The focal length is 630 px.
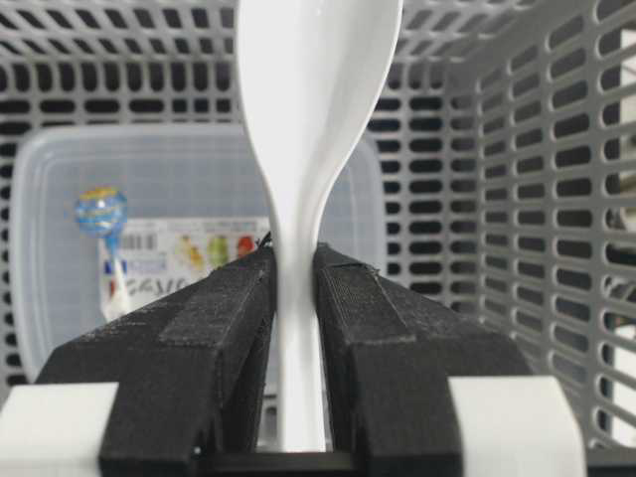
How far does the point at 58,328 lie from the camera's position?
36.0 cm

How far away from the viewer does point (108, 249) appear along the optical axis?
351 millimetres

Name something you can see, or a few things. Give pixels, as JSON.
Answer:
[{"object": "white chinese spoon", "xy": [297, 119]}, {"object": "clear rectangular food container", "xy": [189, 168]}]

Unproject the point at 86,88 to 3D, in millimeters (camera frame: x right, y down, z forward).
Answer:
(-150, -100, 432)

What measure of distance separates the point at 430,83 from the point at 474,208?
9.5 cm

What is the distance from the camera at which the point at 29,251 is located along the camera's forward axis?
0.355 metres

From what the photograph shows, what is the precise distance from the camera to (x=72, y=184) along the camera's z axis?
35.6 cm

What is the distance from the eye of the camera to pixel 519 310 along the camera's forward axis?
390 millimetres

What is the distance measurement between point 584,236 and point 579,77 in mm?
81

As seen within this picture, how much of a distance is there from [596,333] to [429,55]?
0.212 metres

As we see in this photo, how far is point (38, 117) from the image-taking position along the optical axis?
424mm

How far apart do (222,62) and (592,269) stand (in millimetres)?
264

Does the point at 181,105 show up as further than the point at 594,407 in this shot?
Yes

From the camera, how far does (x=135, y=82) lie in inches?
17.09

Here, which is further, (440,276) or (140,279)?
(440,276)

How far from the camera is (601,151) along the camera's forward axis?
31.1 centimetres

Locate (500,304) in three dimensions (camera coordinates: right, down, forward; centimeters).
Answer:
(12.9, 4.7, 41.9)

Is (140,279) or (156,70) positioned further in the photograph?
(156,70)
